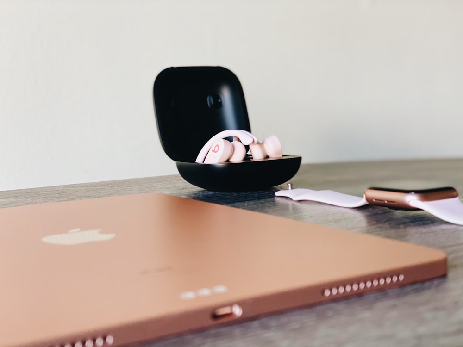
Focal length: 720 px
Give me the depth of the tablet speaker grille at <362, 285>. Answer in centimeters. 23.5 cm
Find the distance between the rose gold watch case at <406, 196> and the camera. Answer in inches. 12.6 in
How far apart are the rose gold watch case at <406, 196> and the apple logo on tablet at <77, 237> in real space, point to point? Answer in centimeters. 14.4 cm
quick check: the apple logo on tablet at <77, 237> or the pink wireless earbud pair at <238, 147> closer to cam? the apple logo on tablet
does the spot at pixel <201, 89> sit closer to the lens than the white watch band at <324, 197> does nope
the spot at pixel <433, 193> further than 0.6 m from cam nope
